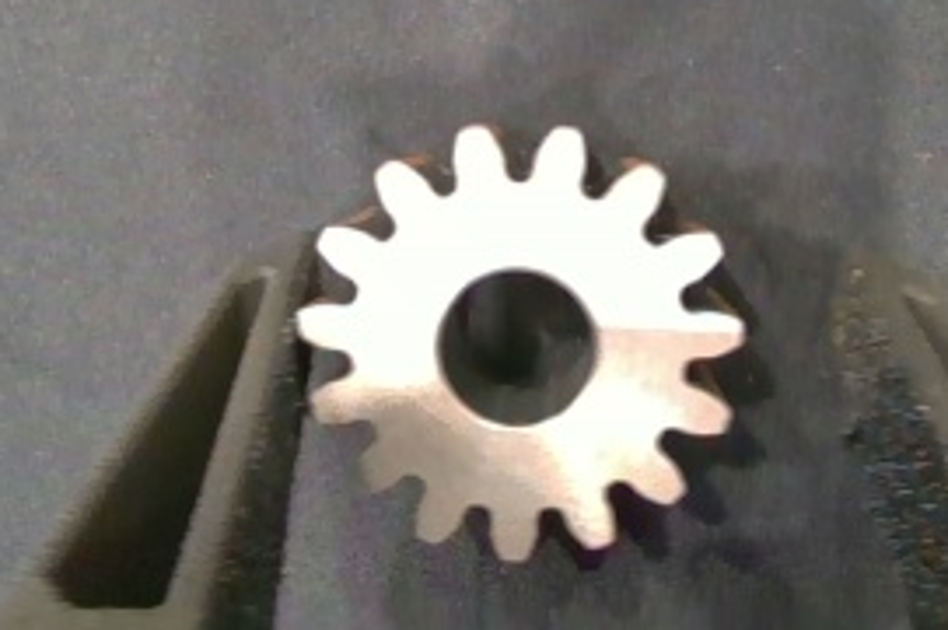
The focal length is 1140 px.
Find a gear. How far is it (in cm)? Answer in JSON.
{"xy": [519, 432], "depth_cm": 10.6}
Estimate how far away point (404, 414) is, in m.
0.106
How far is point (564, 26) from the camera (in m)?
0.129
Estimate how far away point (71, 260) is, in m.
0.136
